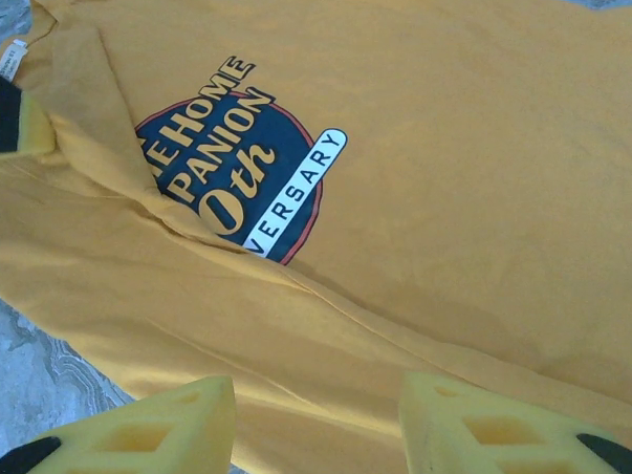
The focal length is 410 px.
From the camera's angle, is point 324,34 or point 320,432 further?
point 324,34

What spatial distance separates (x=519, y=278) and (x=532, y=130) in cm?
10.1

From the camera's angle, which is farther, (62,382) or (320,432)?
(62,382)

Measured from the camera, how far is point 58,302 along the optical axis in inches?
10.05

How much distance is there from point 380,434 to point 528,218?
148 millimetres

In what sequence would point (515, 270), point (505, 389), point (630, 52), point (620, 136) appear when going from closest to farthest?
point (505, 389) < point (515, 270) < point (620, 136) < point (630, 52)

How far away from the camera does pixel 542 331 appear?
8.49 inches

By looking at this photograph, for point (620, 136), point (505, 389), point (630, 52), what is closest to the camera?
point (505, 389)

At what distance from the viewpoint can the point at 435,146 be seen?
0.266 meters

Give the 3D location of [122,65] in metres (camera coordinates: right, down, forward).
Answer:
(-0.158, -0.140, 0.330)

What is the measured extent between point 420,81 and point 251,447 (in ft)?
0.836

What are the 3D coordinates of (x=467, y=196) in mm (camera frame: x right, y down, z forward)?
(93, -25, 250)

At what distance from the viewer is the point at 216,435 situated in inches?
3.03

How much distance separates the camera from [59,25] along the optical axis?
0.358 m

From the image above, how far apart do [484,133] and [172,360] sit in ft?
0.781

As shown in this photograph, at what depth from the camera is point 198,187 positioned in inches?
10.82

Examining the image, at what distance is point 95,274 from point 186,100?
0.467 ft

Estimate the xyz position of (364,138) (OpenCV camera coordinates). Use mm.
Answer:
(32, -66, 274)

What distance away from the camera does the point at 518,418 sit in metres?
0.068

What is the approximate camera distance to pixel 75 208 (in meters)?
0.282

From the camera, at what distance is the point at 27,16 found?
0.369 metres

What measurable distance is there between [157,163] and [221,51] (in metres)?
0.107
